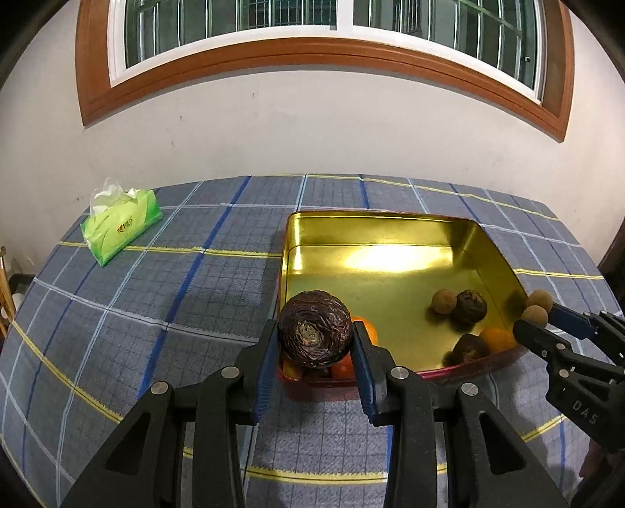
- In the image, should the dark wrinkled passion fruit at pixel <313, 321> move up or down to reach the green tissue pack?
- Up.
- which way should the green tissue pack move sideways to be horizontally centered in the image? one word please.
- Right.
- Would you say the dark wrinkled passion fruit at pixel <313, 321> is narrower than 2 centimeters? (yes/no)
- No.
- Benchmarked against the dark wrinkled passion fruit at pixel <313, 321>, is the green tissue pack farther or closer from the viewer's standpoint?
- Farther.
